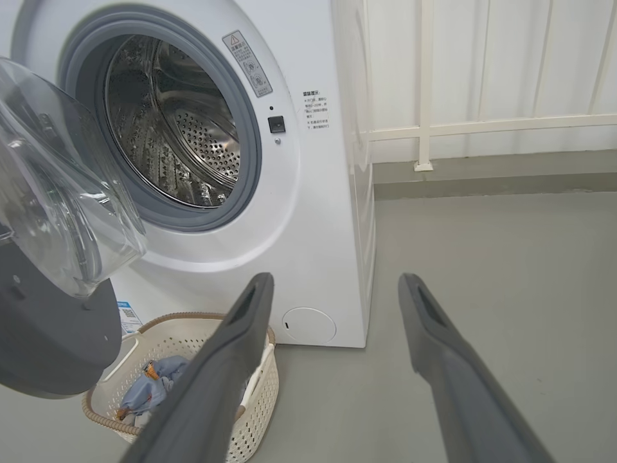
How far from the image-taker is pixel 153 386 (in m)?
0.527

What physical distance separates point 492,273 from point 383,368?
0.384 meters

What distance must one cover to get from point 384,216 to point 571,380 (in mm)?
687

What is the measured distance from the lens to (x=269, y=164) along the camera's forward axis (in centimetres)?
46.3

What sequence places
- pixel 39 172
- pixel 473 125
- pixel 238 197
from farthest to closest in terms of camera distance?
pixel 473 125 > pixel 238 197 > pixel 39 172

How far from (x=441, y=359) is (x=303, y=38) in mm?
376

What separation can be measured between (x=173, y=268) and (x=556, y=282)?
2.684 feet

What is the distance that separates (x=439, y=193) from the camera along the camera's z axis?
44.32 inches

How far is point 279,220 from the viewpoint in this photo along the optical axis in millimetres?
506

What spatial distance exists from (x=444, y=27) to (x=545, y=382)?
1.050 m

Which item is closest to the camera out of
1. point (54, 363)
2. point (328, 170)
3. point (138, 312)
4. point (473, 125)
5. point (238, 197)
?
point (54, 363)

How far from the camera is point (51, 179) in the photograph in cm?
30.7

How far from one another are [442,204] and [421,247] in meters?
0.291

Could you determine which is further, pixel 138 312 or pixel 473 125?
pixel 473 125

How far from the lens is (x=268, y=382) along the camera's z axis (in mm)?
498

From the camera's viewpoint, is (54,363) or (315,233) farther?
(315,233)

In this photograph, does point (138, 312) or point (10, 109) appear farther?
point (138, 312)

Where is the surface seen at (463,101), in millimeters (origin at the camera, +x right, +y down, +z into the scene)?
(555, -464, 1106)

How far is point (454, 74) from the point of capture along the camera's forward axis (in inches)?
42.10

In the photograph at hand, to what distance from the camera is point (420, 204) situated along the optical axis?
1128 millimetres

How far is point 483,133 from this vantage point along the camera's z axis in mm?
1179

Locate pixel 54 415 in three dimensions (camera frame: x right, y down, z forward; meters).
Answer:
(-0.496, 0.360, 0.625)

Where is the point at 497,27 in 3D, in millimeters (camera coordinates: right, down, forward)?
(598, -645, 957)
